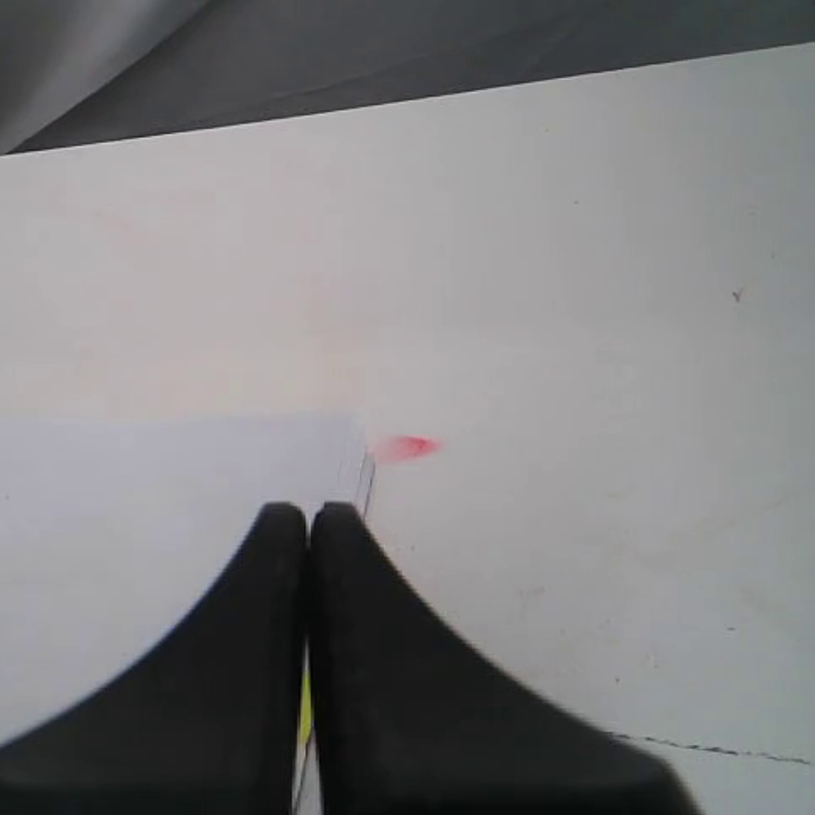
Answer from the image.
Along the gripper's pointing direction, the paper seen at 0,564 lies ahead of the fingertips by 283 millimeters.
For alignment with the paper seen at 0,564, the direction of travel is left.
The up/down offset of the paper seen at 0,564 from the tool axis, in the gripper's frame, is 176 millimeters down.
